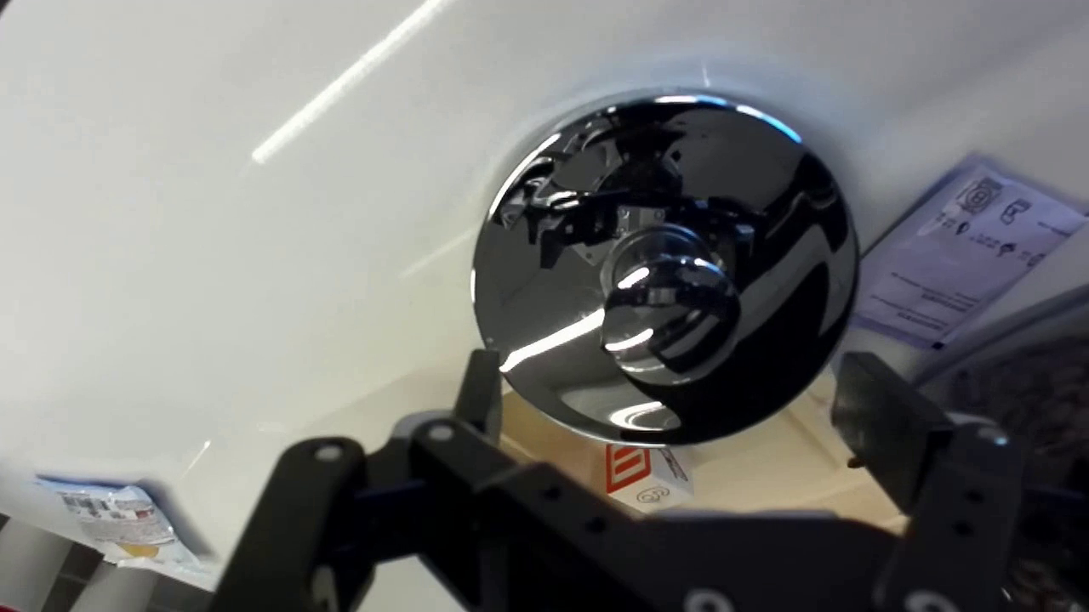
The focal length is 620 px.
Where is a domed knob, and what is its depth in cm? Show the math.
Pixel: (670, 296)
Edges: (670, 385), (672, 226)
Span in pixels = √((672 - 670)² + (385 - 226)²) = 159 px
True span ≈ 5.4 cm
Depth = focal length × true span / span in pixels = 620 × 5.4 / 159 = 21.1 cm
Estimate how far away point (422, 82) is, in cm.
19.7
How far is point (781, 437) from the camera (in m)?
0.311
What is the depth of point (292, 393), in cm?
30.5
